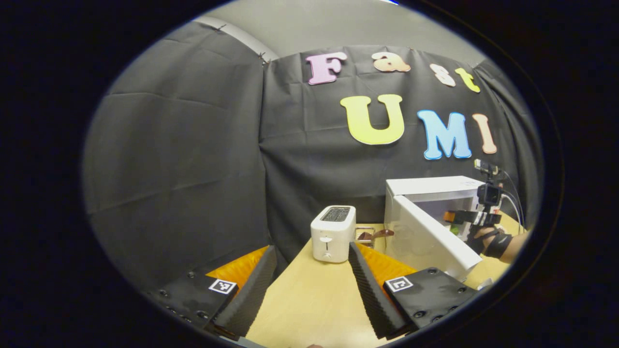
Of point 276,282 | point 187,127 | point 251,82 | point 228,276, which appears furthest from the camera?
point 251,82

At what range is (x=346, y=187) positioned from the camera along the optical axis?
2.552ft

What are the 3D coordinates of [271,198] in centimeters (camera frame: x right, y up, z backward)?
(-24.0, -14.7, -90.1)

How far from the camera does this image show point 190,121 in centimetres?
44.5

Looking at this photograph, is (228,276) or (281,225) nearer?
(228,276)

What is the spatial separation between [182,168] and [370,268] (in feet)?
2.05

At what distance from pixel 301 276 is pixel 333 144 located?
0.69m

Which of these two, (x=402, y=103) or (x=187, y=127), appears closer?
(x=187, y=127)

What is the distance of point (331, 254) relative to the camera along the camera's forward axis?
18.16 inches

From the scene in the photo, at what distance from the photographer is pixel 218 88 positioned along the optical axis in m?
0.56

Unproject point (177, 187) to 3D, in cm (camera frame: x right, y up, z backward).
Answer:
(-47.6, -4.2, -39.9)

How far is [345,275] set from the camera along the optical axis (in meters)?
0.39

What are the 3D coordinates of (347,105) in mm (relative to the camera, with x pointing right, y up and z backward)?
(203, 453, -758)

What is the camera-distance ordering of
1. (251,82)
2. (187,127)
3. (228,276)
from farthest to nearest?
(251,82), (187,127), (228,276)

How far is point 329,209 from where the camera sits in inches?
24.14

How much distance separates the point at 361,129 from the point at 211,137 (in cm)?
72.2

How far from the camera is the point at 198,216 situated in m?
0.46

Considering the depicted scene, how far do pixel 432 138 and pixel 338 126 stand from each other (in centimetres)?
54.5

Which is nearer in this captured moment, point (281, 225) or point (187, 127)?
point (187, 127)

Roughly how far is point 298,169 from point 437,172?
79.1 centimetres

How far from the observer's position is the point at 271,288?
13.23 inches

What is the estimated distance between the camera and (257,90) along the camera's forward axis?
83.0 centimetres

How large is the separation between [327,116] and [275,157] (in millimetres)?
388
